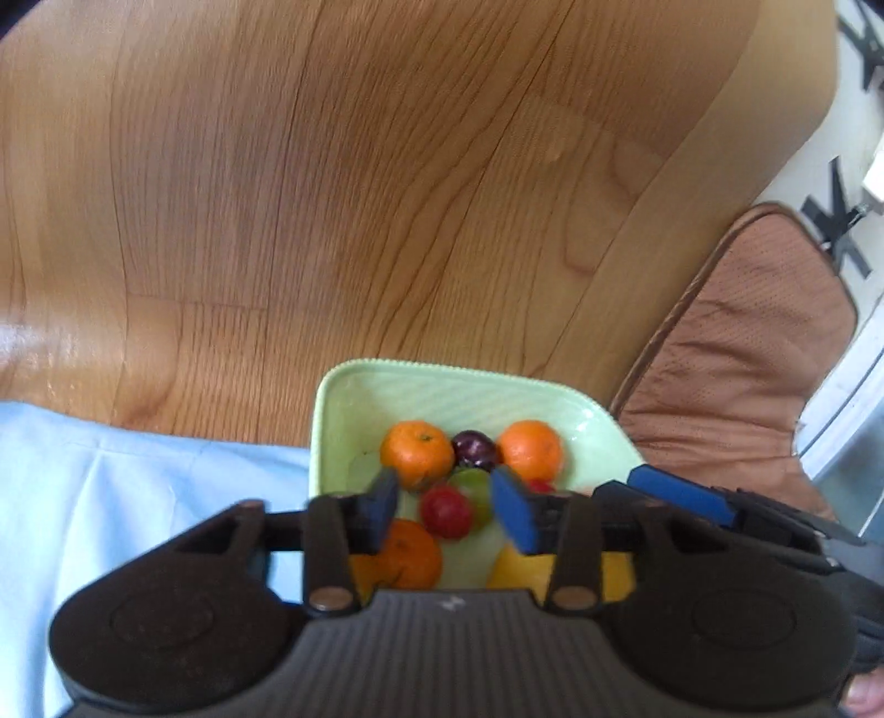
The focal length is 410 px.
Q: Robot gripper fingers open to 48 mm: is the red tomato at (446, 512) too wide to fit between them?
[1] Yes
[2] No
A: 2
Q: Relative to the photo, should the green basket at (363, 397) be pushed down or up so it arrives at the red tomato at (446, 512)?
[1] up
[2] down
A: 2
